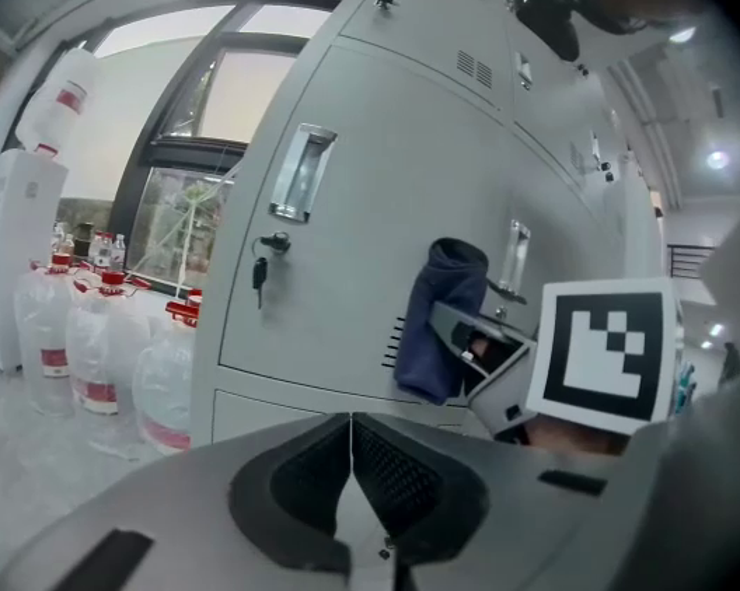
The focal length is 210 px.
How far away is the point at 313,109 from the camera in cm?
18.5

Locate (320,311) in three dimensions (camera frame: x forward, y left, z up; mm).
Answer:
(207, 50, -16)

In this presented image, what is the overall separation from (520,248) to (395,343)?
0.742 ft

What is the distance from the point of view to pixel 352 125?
0.20 m

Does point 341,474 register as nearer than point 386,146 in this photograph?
Yes

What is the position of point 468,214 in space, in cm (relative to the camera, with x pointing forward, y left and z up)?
(24.2, -12.1, 9.8)

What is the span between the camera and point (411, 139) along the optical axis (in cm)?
21.6

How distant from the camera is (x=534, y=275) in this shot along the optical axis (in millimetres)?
284

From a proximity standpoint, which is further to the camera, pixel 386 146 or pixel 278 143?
pixel 386 146

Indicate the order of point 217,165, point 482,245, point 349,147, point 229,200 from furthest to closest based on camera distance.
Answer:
point 217,165, point 482,245, point 349,147, point 229,200

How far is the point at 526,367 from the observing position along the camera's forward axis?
0.10 meters

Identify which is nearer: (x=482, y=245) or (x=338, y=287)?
(x=338, y=287)

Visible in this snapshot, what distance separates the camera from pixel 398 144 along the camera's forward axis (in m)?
0.21

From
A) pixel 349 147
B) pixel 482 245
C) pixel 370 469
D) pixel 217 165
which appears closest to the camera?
pixel 370 469

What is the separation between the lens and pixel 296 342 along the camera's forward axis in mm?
203

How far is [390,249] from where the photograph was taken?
0.723 feet

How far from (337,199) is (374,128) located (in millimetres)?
100

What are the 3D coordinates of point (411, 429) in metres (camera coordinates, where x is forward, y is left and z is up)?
(0.085, -0.020, -0.060)

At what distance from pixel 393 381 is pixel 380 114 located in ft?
1.02

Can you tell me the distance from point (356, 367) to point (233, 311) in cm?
14.2

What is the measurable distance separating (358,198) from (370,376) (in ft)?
0.63

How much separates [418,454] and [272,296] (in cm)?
18.1

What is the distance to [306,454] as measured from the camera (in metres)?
0.06
